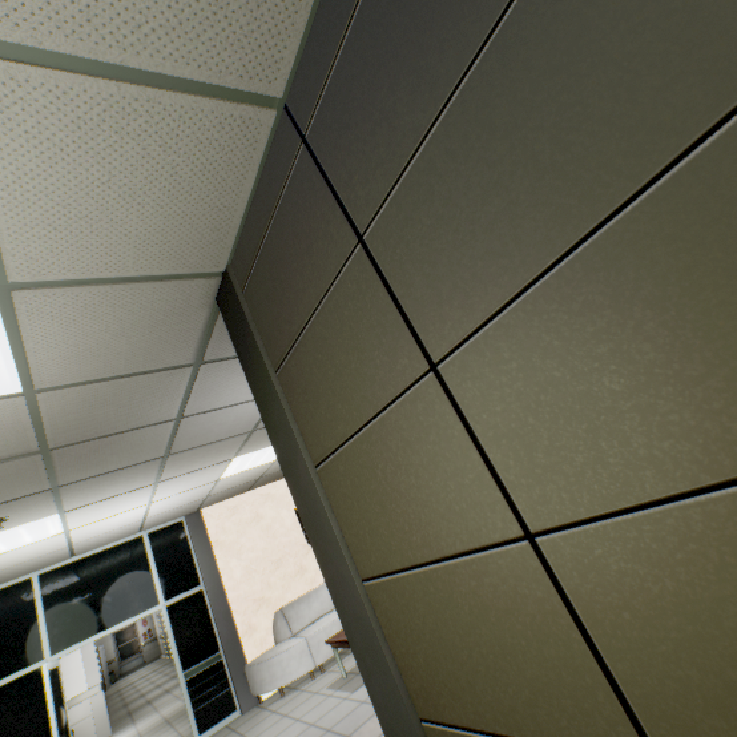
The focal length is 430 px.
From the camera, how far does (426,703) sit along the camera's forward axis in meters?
1.60

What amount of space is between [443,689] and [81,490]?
4.28 metres

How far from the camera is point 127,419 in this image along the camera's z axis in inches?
132

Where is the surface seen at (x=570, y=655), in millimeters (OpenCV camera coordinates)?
(487, 695, 1090)

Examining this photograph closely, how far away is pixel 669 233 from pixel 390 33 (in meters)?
0.92

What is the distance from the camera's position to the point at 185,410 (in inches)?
146

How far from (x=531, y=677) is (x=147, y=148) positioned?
2072 millimetres

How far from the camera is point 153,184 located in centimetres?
163

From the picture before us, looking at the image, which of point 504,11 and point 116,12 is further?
point 116,12

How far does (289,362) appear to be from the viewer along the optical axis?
76.9 inches

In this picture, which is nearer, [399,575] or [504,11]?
[504,11]

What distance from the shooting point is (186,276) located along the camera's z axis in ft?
7.24

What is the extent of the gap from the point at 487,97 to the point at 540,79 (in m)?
0.13

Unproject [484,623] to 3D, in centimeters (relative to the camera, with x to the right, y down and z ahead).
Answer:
(34, 74, 129)

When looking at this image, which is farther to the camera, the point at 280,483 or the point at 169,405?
the point at 280,483

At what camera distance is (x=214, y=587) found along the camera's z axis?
7631mm

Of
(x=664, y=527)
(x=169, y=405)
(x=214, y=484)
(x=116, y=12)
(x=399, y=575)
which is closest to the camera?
(x=664, y=527)

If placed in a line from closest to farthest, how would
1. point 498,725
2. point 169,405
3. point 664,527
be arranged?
1. point 664,527
2. point 498,725
3. point 169,405

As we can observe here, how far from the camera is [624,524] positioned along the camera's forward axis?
3.03 ft

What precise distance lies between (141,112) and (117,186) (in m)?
0.33

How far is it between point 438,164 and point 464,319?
415mm

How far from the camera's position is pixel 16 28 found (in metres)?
1.04

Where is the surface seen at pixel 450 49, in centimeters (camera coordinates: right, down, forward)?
(20, -78, 101)
